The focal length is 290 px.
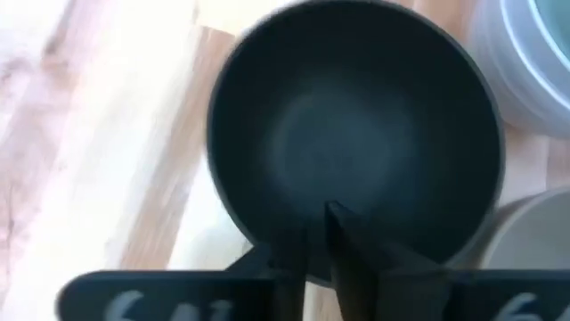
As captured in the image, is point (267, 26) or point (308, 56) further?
point (308, 56)

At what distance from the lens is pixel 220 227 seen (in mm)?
191

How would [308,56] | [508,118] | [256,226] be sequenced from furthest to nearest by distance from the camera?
[508,118] > [308,56] > [256,226]

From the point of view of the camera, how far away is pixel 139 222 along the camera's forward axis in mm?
186

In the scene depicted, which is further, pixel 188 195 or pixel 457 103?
pixel 188 195

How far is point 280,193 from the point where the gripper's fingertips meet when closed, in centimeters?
7.4

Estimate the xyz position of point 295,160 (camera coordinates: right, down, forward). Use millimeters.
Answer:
(5, -2, 190)

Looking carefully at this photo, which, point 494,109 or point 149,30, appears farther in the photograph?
point 149,30

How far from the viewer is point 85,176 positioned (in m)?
0.19

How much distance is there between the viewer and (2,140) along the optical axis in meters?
0.19

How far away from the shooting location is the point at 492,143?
0.498 ft

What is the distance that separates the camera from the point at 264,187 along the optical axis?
17.7 cm

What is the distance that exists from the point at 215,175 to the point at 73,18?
0.591 ft

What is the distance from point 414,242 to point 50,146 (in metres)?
0.24

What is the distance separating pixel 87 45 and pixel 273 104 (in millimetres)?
145

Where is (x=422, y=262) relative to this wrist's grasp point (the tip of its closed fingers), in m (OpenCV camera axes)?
(0.019, 0.002, -0.049)

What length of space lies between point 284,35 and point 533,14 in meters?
0.14

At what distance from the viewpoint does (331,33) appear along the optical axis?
16.8 cm

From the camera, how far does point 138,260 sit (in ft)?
0.60

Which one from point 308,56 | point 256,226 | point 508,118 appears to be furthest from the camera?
point 508,118

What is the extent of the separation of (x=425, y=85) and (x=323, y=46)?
0.216 ft

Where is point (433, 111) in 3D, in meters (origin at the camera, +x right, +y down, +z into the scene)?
(0.090, -0.032, 0.177)

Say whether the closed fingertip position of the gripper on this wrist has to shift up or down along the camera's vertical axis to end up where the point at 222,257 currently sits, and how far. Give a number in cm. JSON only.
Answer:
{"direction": "down", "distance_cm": 4.2}

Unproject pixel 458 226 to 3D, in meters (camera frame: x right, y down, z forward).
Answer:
(0.090, 0.034, 0.151)

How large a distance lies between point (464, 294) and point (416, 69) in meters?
0.17

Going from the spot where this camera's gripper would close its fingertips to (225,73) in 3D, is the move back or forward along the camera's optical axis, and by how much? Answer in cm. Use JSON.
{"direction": "forward", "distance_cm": 3.4}

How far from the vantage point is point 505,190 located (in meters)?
0.22
